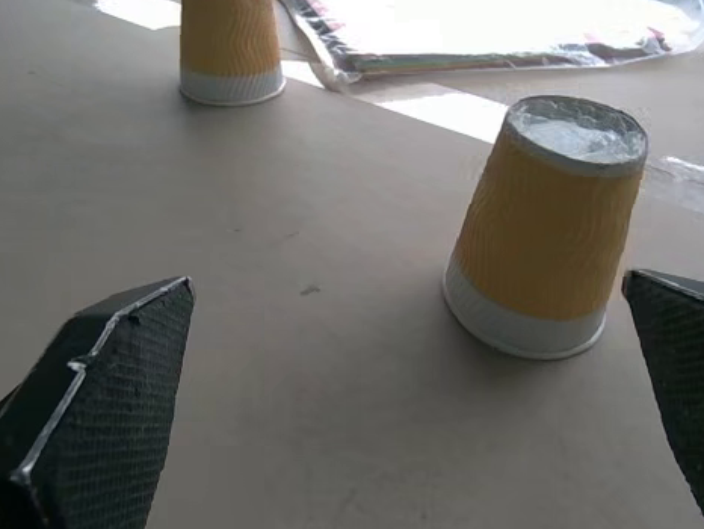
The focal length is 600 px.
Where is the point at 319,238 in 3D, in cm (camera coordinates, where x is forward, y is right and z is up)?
(28.6, -1.5, 1.3)

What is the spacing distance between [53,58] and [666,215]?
0.41 meters

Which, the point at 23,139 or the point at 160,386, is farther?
the point at 23,139

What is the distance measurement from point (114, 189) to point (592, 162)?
230 millimetres

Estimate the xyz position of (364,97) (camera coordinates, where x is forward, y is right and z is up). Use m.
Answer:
(0.404, 0.009, 0.115)

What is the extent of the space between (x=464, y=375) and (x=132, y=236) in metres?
0.16

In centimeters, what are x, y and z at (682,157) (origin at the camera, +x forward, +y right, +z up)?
(36.1, 20.4, 6.6)

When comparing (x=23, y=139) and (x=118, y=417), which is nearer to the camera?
(x=118, y=417)

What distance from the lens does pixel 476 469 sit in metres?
0.20

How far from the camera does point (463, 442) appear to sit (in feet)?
0.68

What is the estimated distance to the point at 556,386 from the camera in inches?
8.89

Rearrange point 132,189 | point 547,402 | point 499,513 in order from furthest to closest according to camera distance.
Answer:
point 132,189 > point 547,402 > point 499,513

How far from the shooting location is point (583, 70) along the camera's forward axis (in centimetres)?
47.0

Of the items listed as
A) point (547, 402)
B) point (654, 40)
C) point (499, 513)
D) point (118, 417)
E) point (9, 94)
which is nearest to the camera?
point (118, 417)

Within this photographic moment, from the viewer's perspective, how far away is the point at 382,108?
0.39 meters

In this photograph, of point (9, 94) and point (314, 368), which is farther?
point (9, 94)

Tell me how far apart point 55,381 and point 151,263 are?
8.26 inches

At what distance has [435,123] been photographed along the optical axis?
38.1 centimetres

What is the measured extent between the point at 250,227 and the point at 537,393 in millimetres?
151

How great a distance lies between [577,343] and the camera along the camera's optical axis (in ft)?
0.77

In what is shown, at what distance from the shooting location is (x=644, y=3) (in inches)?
21.36

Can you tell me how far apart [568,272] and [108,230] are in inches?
8.13

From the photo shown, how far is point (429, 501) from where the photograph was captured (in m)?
0.19
